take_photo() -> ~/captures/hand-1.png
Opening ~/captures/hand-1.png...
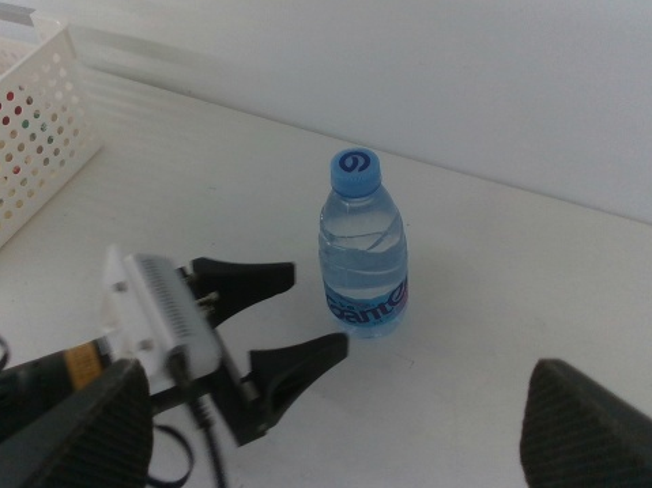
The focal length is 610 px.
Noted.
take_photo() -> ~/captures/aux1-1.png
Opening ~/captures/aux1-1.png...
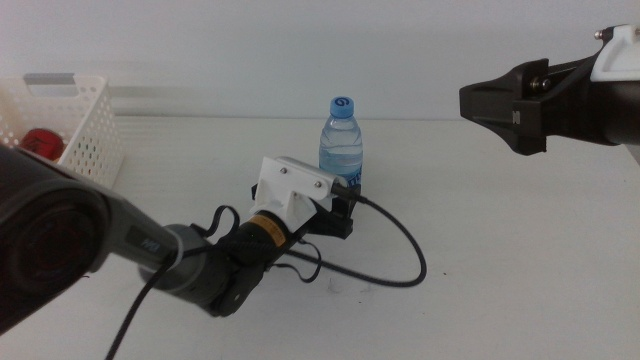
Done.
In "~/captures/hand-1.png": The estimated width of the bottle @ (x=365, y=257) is 2.3 in.
